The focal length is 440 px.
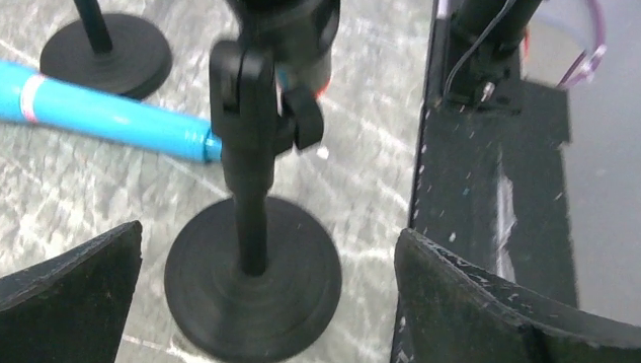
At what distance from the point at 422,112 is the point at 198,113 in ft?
0.634

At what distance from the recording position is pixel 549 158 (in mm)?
370

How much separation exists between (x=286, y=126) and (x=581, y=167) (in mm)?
298

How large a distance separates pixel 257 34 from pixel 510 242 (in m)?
0.254

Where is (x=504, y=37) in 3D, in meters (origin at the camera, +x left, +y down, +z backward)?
(-0.164, -0.129, -0.405)

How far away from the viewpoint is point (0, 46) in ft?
1.219

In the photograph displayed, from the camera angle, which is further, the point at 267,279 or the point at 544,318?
the point at 267,279

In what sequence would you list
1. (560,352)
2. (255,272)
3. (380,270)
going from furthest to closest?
(380,270), (255,272), (560,352)

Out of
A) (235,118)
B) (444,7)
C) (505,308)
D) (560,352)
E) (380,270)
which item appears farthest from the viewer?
(444,7)

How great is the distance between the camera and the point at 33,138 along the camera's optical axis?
32.5cm

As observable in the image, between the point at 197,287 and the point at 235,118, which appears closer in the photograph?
the point at 235,118

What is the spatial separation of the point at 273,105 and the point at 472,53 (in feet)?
1.020

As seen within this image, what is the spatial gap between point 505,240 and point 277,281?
0.552 feet

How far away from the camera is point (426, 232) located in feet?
1.061

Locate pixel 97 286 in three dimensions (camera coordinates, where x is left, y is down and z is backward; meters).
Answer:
(0.058, 0.027, -0.109)

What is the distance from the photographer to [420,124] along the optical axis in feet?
1.264

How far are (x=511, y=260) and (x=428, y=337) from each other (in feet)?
0.739

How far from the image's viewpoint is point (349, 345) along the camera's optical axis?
0.276 meters

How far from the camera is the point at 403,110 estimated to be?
0.386 metres

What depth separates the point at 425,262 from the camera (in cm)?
12.0

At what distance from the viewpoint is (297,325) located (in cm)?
26.7

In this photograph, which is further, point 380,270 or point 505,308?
point 380,270

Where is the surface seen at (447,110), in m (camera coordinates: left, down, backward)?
(-0.109, -0.062, -0.389)
